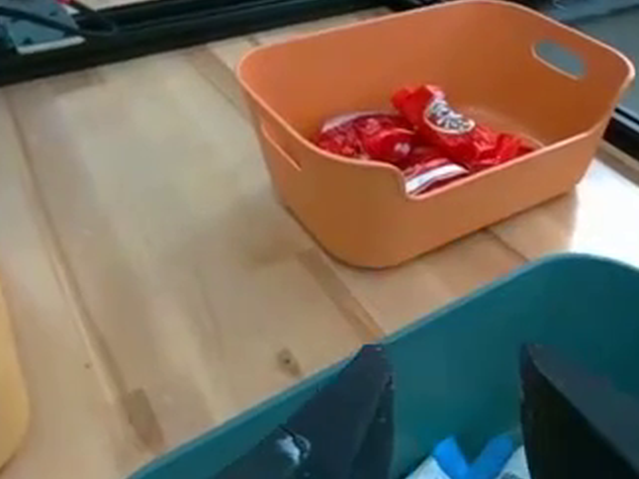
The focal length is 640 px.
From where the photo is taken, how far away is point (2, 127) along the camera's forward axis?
1.603 feet

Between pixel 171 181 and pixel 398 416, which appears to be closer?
pixel 398 416

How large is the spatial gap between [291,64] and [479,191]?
13.9 centimetres

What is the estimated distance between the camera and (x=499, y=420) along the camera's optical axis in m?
0.250

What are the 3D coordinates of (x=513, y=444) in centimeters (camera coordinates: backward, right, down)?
(-24.4, 7.7, 8.1)

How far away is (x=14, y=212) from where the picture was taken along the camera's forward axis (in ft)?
1.338

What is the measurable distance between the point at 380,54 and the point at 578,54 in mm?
123

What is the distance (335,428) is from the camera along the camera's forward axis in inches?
2.88

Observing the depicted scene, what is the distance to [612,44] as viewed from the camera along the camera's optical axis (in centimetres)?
251.9

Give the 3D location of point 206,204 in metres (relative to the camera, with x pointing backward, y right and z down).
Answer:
(-0.402, -0.066, -0.020)

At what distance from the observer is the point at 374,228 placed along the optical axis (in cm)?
31.8

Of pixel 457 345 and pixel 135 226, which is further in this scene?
pixel 135 226

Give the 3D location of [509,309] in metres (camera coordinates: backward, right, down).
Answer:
(-0.223, 0.068, 0.025)

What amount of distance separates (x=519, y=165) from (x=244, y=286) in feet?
0.515

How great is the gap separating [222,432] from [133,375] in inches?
5.32

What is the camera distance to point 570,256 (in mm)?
224

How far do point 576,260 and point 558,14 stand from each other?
2.797 metres

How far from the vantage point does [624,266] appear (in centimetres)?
21.9

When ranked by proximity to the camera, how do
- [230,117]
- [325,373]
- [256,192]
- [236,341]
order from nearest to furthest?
[325,373] → [236,341] → [256,192] → [230,117]

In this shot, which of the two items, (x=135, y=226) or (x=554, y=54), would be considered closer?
(x=135, y=226)

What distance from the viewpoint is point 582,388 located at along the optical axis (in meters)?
0.082

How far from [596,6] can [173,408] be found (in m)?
2.962

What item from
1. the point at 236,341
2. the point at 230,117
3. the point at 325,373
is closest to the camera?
the point at 325,373
